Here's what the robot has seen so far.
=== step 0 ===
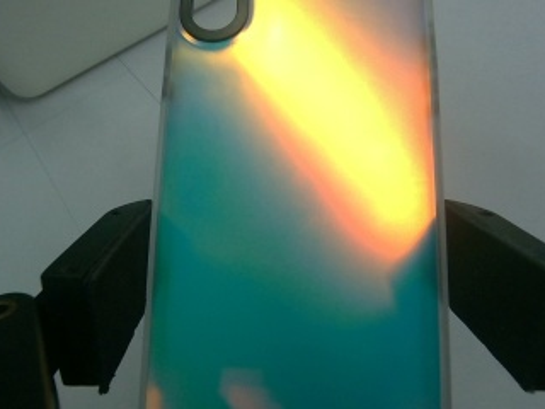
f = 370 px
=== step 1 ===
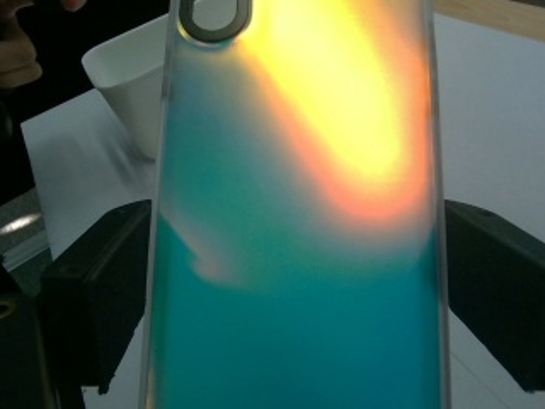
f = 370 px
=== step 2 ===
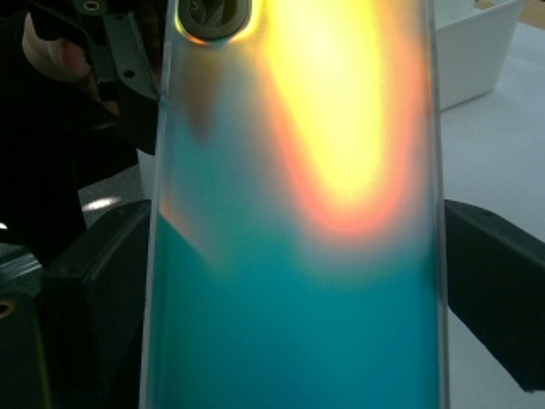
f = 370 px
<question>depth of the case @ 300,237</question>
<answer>roughly 0.077 m</answer>
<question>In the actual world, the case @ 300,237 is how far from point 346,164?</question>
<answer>roughly 0.019 m</answer>
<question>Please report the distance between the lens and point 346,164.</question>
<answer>roughly 0.080 m</answer>
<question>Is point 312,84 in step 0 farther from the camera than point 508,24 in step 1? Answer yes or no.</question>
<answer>no</answer>
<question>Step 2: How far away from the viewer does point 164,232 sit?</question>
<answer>roughly 0.078 m</answer>
